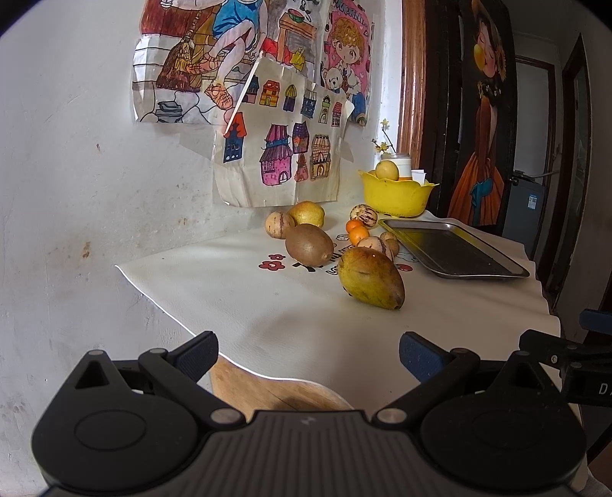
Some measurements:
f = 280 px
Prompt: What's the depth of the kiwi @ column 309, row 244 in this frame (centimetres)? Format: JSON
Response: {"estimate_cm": 34.2}

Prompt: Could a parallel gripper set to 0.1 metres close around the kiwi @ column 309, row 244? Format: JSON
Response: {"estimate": true}

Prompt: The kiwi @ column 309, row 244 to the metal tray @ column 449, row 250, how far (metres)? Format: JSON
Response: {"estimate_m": 0.284}

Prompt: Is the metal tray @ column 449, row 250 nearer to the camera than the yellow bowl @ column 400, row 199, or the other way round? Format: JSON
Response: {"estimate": "metal tray"}

